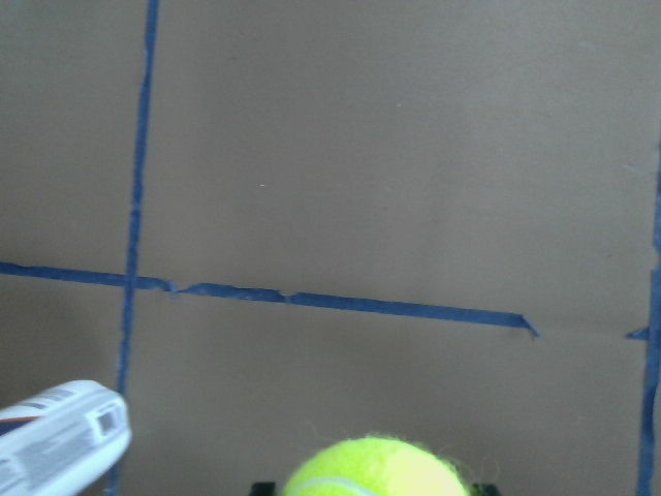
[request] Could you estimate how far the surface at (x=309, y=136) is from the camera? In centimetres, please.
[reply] Close to 37.4cm.
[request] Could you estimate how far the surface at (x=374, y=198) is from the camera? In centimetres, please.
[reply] Close to 36.5cm.
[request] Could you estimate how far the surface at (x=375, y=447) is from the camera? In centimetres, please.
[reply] Close to 14.7cm.
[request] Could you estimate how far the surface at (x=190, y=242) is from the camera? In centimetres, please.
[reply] Close to 38.4cm.
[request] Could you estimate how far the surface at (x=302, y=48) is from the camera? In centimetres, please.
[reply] Close to 37.7cm.
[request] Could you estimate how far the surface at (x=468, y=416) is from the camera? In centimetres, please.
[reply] Close to 35.0cm.
